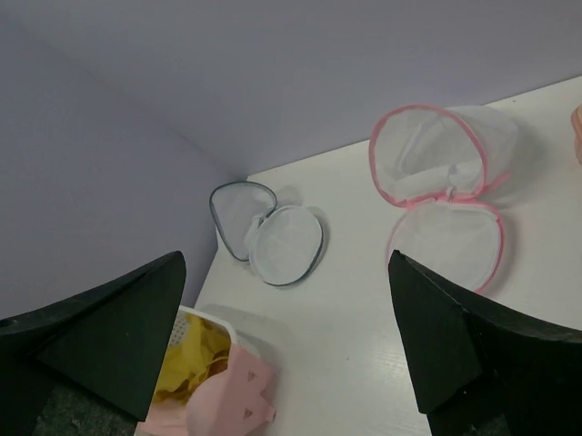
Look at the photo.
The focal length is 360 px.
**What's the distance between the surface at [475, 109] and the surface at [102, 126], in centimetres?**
77.3

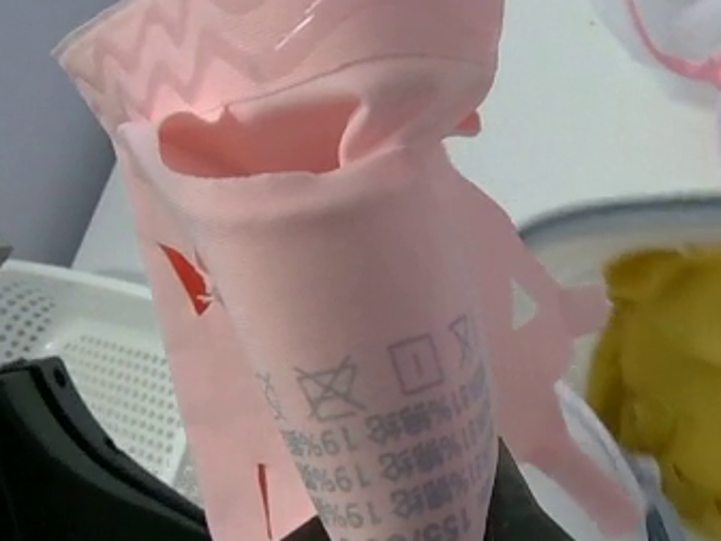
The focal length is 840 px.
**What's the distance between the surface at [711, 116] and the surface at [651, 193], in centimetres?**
6.0

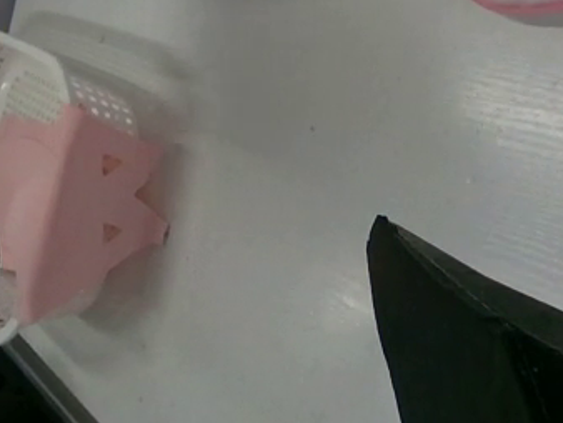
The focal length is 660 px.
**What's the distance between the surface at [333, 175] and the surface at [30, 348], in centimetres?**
39.7

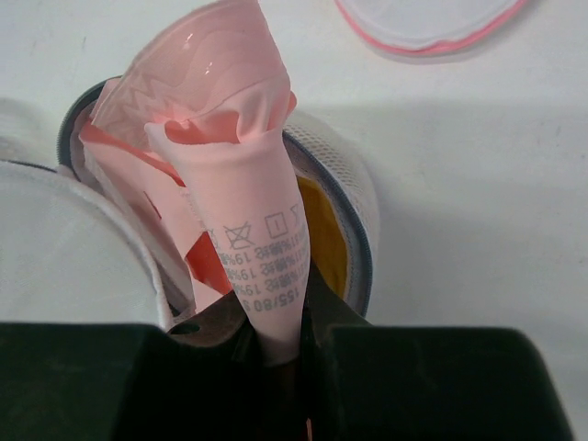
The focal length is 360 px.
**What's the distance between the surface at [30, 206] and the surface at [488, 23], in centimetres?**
30.4

